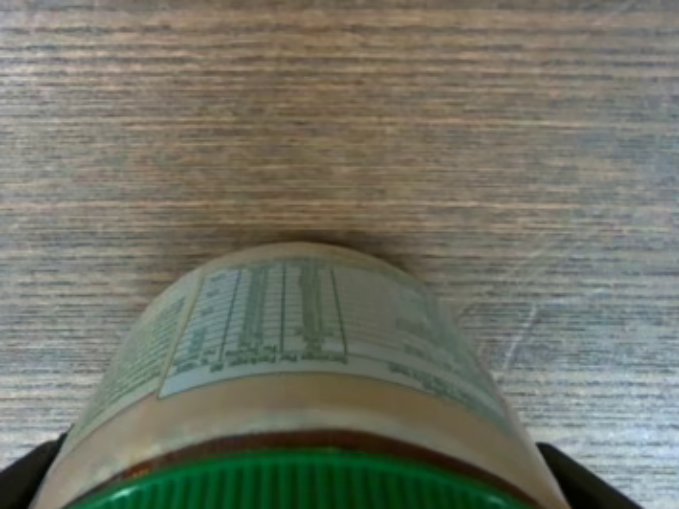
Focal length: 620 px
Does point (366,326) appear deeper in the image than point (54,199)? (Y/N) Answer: N
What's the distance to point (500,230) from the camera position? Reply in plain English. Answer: Somewhere near 0.113 metres.
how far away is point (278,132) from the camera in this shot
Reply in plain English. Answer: 0.104 metres or so.
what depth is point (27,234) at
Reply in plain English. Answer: Maybe 0.106 metres.
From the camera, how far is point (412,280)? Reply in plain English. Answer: I'd say 0.109 metres.
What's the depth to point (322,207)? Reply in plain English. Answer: 0.109 metres.
